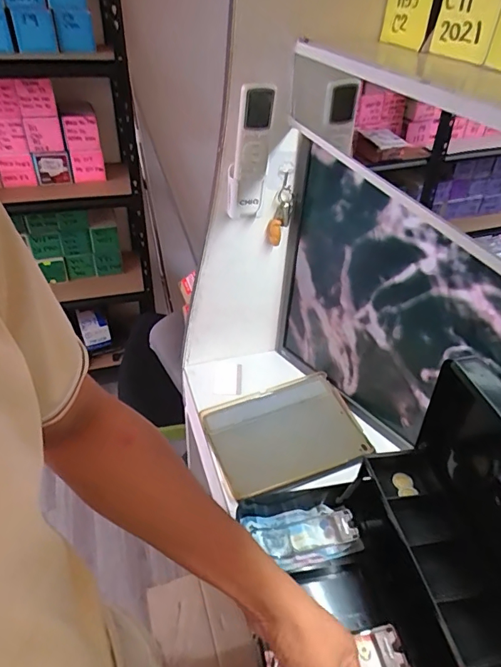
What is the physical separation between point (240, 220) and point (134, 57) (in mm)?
974

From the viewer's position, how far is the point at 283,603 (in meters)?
0.396

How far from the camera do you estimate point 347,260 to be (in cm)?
67.0

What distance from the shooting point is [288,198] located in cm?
67.1

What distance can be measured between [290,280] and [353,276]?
0.107m

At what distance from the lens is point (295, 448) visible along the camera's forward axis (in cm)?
71.9

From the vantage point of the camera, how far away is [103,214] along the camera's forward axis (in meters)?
1.378

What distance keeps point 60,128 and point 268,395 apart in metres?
0.909

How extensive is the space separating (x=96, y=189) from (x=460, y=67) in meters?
1.024

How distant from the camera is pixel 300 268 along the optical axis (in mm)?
748

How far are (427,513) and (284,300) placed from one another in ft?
1.412

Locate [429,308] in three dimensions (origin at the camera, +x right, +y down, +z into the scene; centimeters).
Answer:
(23.7, -3.3, 59.9)

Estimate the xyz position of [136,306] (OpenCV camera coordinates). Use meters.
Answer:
(-0.464, -0.108, 1.835)

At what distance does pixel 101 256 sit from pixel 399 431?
111.7cm

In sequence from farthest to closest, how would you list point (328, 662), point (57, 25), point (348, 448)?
point (57, 25) > point (348, 448) > point (328, 662)

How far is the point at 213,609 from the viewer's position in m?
1.167

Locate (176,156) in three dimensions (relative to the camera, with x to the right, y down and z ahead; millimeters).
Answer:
(-233, -557, 1418)

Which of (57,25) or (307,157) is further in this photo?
(57,25)

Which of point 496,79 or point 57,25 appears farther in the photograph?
point 57,25

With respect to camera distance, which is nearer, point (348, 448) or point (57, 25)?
point (348, 448)

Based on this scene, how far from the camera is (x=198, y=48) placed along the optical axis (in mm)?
1101

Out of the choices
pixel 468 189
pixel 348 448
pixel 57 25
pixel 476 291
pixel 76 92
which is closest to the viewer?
pixel 476 291

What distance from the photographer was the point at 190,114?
1.272m
